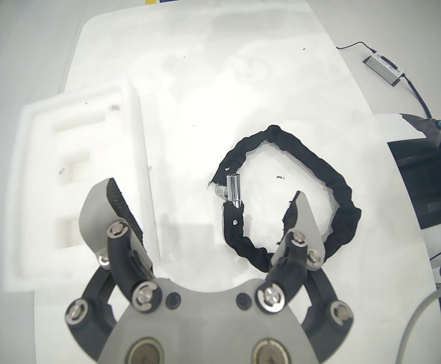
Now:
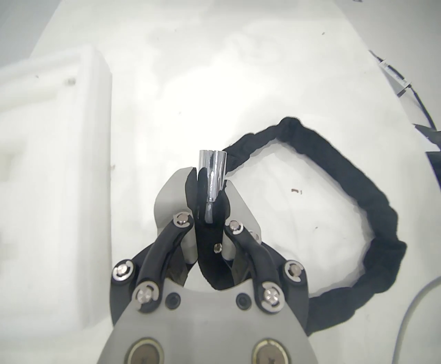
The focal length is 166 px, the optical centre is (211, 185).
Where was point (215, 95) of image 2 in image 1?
[219, 110]
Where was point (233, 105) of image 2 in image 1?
[233, 117]
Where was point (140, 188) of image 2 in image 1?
[170, 181]
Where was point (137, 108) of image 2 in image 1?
[162, 124]
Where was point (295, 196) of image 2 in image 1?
[280, 181]
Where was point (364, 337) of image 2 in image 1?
[334, 277]
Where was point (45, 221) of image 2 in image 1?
hidden
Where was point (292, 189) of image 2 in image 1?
[277, 176]
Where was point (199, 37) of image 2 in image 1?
[203, 62]
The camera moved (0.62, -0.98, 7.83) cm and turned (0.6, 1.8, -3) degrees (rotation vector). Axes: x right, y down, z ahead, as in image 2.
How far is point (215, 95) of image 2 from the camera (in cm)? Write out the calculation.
Same point in image 1: (219, 110)
Lens distortion: small
Without the rotation = (219, 110) rotated by (-0.6, -1.8, 3) degrees = (218, 113)
Parallax in y = 113 - 95 = 18 px
Pixels from centre = 113 - 185 = -72 px
Depth = (focal length * move down - pixels from centre * move ahead) / parallax = (166 * (-0.98) - (-72) * 7.83) / 18 = (-162.68 - (-563.76)) / 18 = 401.08 / 18 = 22.3 cm
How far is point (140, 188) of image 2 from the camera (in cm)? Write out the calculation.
Same point in image 1: (170, 181)
Lens distortion: small
Without the rotation = (170, 181) rotated by (-0.6, -1.8, 3) degrees = (165, 180)
Parallax in x = 165 - 140 = 25 px
Pixels from centre = 165 - 211 = -46 px
Depth = (focal length * move right - pixels from centre * move ahead) / parallax = (166 * 0.62 - (-46) * 7.83) / 25 = (102.92 - (-360.18)) / 25 = 463.1 / 25 = 18.5 cm
